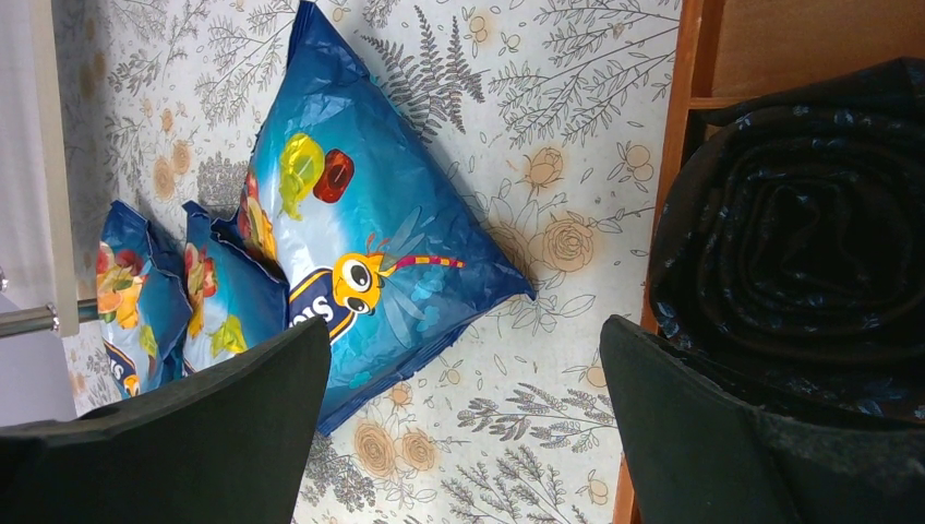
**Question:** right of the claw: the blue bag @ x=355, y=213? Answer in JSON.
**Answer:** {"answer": false}

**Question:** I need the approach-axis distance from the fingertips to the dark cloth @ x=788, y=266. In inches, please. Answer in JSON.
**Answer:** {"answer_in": 0.7}

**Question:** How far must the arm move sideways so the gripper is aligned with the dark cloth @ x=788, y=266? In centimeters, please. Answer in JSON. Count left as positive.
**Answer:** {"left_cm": -10.7}

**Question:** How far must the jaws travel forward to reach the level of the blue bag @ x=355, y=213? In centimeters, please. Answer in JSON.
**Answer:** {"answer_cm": 9.9}

